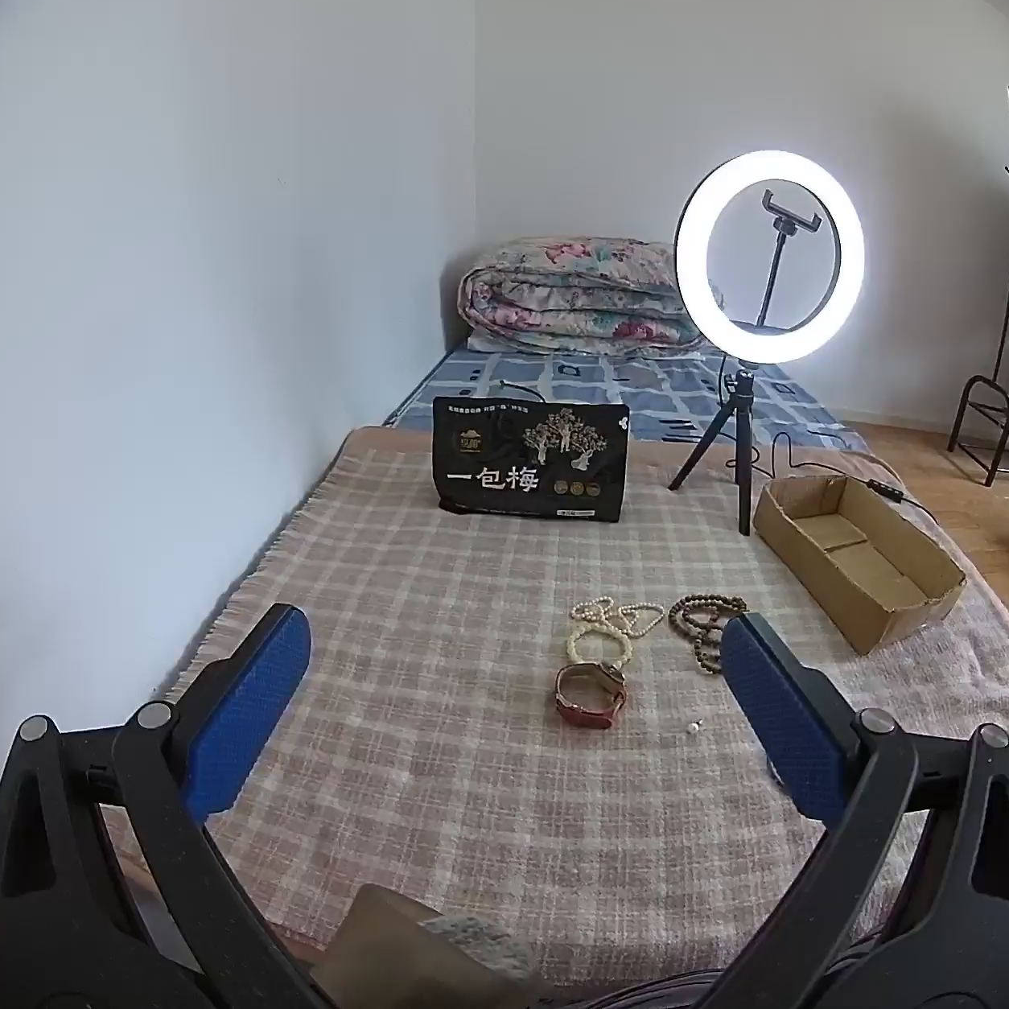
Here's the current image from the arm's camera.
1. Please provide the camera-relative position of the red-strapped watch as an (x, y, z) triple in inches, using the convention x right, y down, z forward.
(3.1, 6.7, 15.1)
